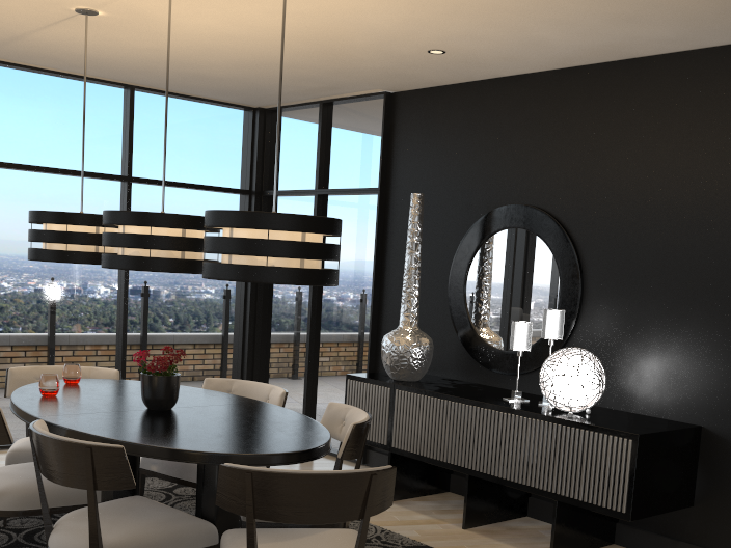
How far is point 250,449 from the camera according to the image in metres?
3.49

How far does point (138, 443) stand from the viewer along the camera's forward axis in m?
3.48

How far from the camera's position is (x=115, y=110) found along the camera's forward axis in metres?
7.09

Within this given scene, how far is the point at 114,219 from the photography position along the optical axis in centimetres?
411

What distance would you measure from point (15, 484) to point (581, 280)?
328 cm

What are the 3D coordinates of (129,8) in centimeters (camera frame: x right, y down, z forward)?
(-122, -136, 488)

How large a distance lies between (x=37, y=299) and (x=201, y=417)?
314 cm

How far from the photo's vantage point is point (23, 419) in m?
4.02

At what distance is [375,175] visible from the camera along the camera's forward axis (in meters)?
6.84

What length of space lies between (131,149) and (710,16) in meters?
4.36

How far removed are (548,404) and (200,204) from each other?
3.62m

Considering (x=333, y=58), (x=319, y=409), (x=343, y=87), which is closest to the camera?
(x=333, y=58)

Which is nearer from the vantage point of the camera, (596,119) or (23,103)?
(596,119)

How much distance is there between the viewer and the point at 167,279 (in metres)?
7.42

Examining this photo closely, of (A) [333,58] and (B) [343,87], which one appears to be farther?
(B) [343,87]

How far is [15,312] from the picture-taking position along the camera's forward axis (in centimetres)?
664

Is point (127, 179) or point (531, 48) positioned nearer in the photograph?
point (531, 48)

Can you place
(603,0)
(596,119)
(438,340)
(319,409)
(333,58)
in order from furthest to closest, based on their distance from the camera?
(319,409) → (438,340) → (333,58) → (596,119) → (603,0)

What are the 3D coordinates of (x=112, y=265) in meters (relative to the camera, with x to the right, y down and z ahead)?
(-1.13, -0.04, 4.11)

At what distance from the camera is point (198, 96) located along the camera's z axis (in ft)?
24.5

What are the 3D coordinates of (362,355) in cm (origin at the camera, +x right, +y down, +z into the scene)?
(-2, 61, 687)

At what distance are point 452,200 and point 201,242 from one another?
2.49 m

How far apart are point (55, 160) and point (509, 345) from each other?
3.56 metres
